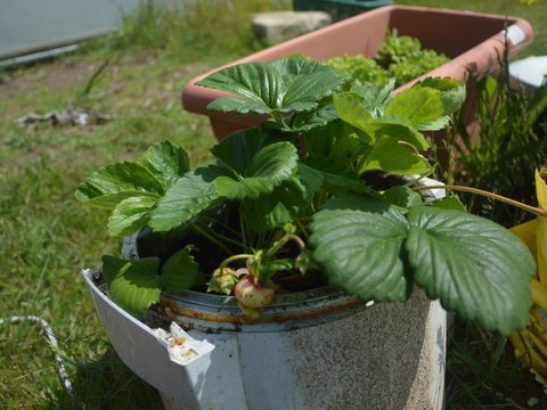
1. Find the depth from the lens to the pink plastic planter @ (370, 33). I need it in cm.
126.0 centimeters.
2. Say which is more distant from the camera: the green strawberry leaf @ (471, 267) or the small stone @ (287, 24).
The small stone.
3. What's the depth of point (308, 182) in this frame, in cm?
54.9 centimeters.
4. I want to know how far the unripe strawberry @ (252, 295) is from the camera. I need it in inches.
21.0 inches.
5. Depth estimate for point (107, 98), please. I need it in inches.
63.3 inches.
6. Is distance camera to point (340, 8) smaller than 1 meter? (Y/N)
N.
